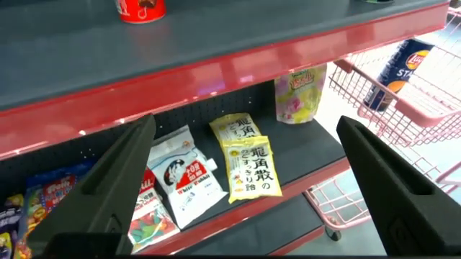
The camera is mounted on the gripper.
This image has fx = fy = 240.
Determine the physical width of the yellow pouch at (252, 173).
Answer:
Approx. 122 millimetres
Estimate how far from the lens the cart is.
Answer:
Approx. 498 millimetres
